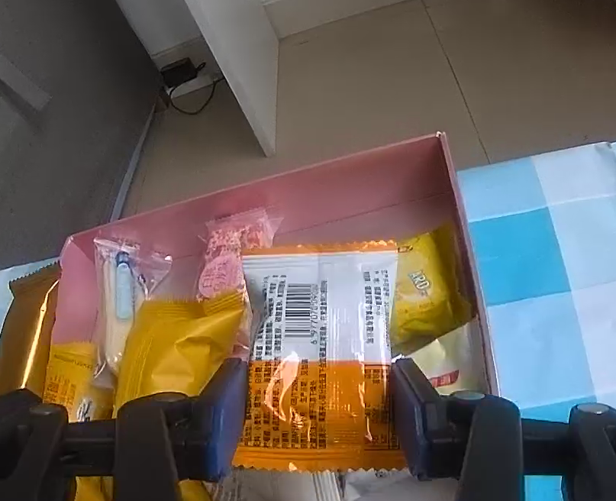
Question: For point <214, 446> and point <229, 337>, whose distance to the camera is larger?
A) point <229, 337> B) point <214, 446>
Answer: A)

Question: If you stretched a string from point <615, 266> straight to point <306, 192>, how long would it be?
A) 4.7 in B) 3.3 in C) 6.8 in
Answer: C)

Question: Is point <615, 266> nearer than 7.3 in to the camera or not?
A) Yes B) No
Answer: B)

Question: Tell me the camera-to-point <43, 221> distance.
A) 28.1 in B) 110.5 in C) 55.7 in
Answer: A)

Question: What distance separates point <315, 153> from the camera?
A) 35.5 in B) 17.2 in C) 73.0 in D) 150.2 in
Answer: A)

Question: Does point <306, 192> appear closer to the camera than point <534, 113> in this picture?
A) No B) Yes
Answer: B)

